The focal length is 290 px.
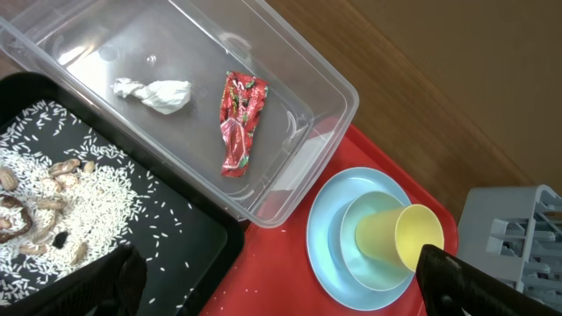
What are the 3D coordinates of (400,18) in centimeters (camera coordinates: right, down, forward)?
(20.8, -24.3, 49.2)

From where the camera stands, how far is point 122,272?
8.3 cm

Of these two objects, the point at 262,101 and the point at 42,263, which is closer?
the point at 42,263

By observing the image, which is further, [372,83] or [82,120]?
[372,83]

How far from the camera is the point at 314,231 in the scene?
371 millimetres

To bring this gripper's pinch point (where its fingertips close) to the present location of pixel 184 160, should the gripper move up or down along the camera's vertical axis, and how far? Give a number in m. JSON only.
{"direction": "up", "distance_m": 0.032}

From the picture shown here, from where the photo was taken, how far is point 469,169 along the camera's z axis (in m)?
0.519

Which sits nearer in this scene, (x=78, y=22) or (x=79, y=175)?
(x=79, y=175)

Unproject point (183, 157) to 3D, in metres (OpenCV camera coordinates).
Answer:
(-0.113, -0.001, 0.329)

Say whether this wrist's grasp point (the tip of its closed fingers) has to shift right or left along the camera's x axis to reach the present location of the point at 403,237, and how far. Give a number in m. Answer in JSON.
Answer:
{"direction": "right", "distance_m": 0.138}

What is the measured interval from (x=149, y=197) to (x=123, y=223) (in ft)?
0.118

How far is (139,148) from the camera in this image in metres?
0.300

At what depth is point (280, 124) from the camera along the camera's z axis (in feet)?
1.263

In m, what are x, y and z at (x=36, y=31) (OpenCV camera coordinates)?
(-0.261, -0.136, 0.301)

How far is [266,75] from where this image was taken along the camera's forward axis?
0.384m

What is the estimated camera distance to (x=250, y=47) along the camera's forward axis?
1.194 ft

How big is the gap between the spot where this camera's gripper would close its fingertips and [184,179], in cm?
23.8

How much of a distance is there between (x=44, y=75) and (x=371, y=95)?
1.383 feet

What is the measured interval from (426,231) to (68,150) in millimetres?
399

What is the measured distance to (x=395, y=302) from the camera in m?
0.399

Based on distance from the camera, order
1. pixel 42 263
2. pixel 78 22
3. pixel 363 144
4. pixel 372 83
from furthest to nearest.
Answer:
pixel 372 83, pixel 363 144, pixel 78 22, pixel 42 263

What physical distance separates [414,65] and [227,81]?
14.16 inches

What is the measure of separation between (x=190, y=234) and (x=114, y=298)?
244mm

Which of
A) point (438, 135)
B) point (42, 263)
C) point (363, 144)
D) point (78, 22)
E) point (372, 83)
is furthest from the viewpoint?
point (438, 135)

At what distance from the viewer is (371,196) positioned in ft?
1.264

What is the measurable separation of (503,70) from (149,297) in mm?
654

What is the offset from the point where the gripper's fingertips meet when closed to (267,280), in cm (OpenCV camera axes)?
(-1.6, 11.0, 24.1)
